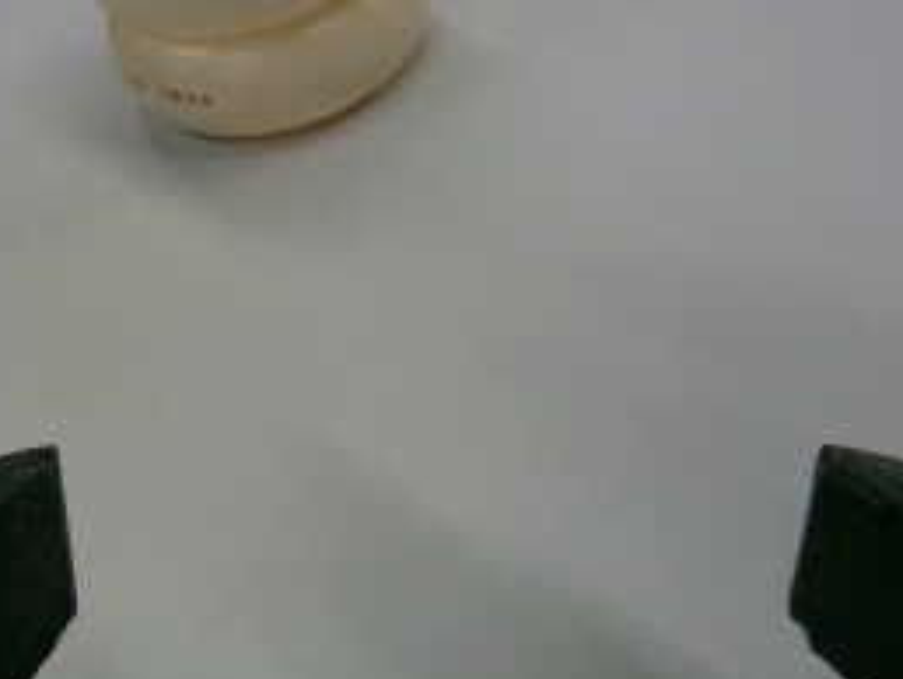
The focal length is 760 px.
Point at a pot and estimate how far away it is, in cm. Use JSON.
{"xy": [267, 61], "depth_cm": 20.6}
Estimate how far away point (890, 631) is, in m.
0.08
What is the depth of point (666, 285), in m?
0.17
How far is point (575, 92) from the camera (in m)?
0.22
